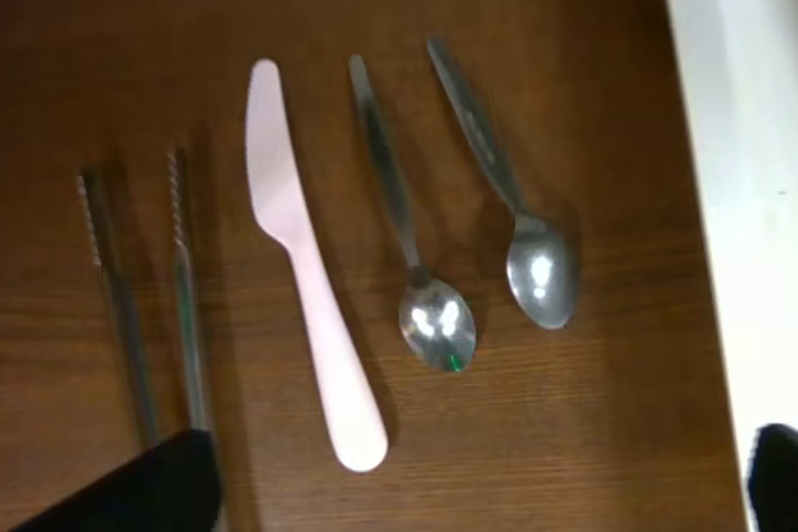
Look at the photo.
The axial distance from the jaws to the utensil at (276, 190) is 17 centimetres.
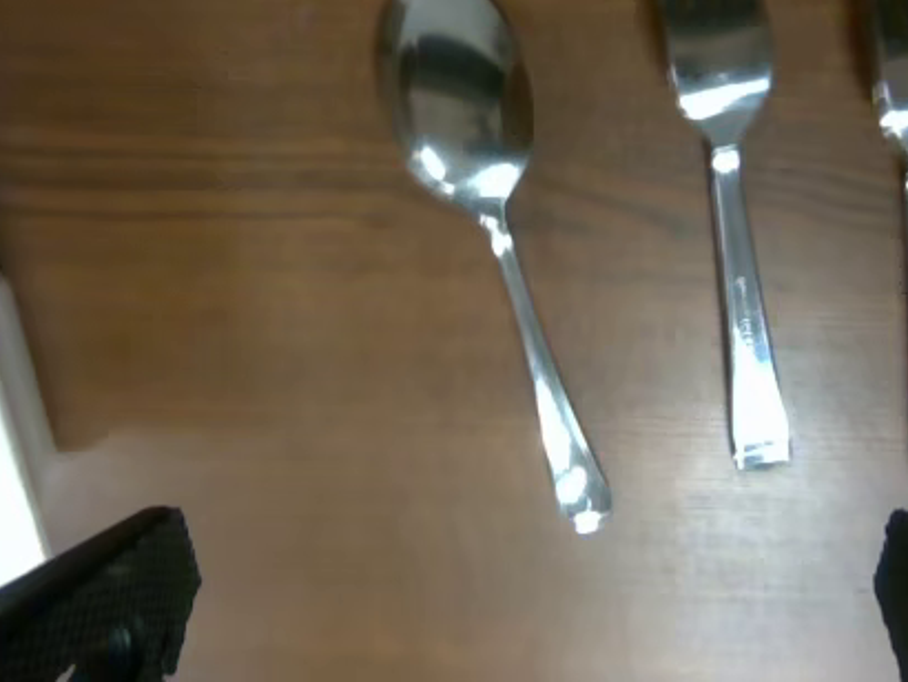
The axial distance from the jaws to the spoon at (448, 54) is 14 centimetres.
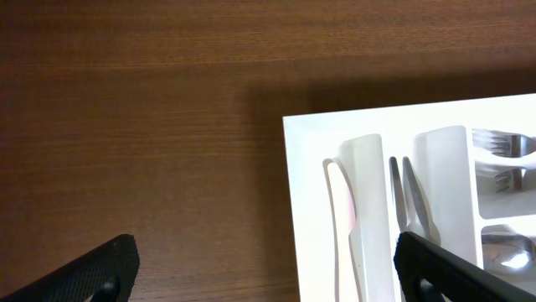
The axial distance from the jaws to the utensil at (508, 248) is 15 centimetres.
